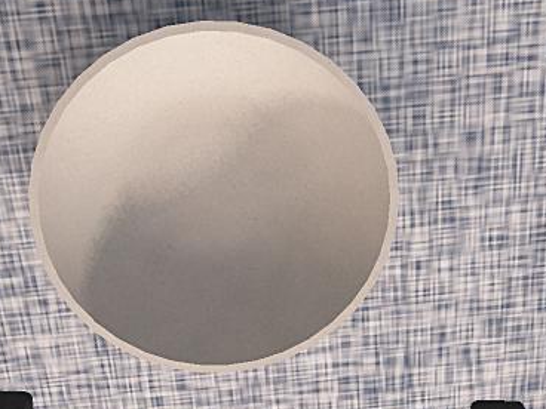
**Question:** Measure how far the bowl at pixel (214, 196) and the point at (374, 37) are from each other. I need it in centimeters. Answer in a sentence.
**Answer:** A string stretched from the bowl at pixel (214, 196) to the point at (374, 37) would measure 8 centimeters.

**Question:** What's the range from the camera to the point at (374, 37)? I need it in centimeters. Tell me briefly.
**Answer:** The point at (374, 37) is at a depth of 25 centimeters.

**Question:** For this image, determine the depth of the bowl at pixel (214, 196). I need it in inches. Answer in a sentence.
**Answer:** The estimated depth of the bowl at pixel (214, 196) from the camera is 10 inches.

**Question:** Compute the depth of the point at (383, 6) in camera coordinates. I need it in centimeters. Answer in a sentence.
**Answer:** From the viewpoint of this photo, the point at (383, 6) is 25 centimeters away.

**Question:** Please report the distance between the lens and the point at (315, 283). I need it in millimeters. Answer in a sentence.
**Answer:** Seen from the camera, the point at (315, 283) lies at a depth of 260 millimeters.

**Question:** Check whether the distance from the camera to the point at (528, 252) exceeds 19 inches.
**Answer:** No.

